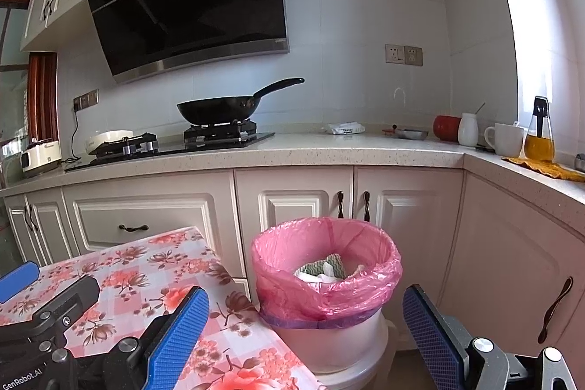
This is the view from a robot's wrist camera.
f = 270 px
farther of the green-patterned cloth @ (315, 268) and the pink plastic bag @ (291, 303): green-patterned cloth
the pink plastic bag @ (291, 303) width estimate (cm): 21
